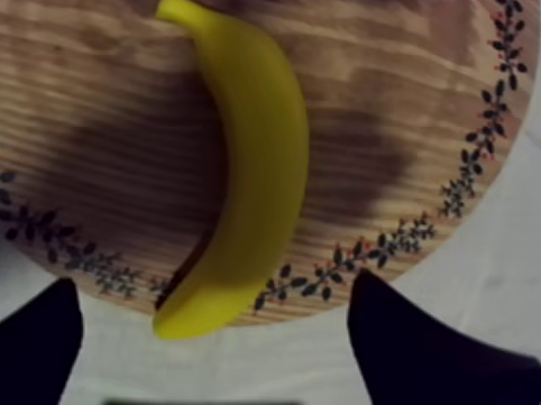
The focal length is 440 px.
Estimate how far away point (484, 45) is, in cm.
17.9
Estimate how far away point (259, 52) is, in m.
0.154
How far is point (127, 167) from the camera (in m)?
0.187
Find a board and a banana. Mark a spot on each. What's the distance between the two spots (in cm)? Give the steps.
Board: at (67, 129), depth ≈ 17.7 cm
Banana: at (253, 163), depth ≈ 15.8 cm
Gap in the image plane ≈ 8.0 cm
Depth gap = 17.7 - 15.8 = 1.9 cm
Straight-line distance = √(gap in the image plane² + depth gap²) = √(8.0² + 1.9²) = 8.2 cm
